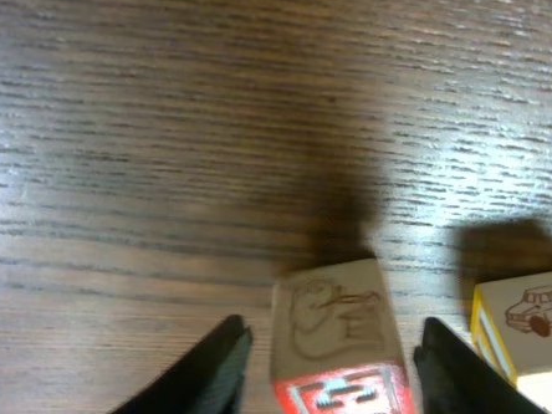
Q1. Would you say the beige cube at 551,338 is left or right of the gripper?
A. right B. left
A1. A. right

